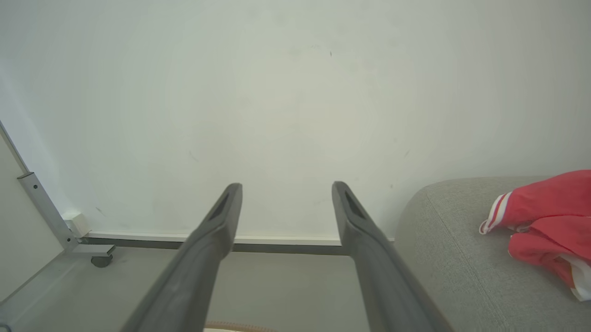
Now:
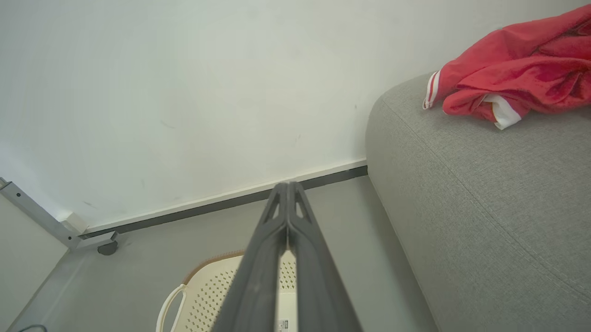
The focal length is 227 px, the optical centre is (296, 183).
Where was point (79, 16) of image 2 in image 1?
[145, 43]
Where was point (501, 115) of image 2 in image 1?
[582, 285]
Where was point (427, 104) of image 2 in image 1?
[486, 230]
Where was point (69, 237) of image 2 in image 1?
[68, 238]
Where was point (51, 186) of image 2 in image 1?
[70, 183]
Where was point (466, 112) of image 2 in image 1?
[536, 262]
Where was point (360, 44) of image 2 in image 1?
[411, 129]
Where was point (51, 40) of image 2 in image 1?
[113, 56]
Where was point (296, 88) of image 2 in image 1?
[334, 156]
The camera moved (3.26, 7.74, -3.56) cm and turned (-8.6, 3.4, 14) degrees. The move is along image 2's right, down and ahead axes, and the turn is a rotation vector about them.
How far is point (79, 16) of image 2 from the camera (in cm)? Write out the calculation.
Match in image 1: (145, 43)
Lens distortion: too large to triangulate
Estimated depth ≈ 48.3 cm
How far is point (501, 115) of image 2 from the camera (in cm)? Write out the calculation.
Match in image 1: (582, 285)
Lens distortion: too large to triangulate
Estimated depth ≈ 25.1 cm
